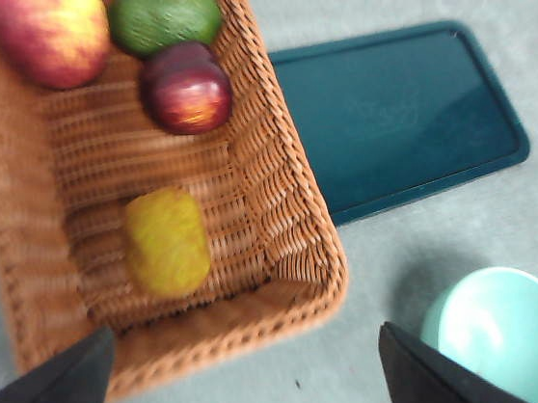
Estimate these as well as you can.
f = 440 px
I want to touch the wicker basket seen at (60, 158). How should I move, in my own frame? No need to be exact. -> Left by 13 centimeters; up by 1 centimeter; forward by 21 centimeters.
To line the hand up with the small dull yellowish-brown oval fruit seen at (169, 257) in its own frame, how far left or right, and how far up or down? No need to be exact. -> To line the gripper up with the small dull yellowish-brown oval fruit seen at (169, 257) in its own frame, it should move 5 centimeters left and 4 centimeters down.
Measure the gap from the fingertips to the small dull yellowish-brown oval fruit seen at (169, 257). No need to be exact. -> About 15 centimeters.
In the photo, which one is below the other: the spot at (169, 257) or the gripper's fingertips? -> In the photo, the gripper's fingertips are below the spot at (169, 257).
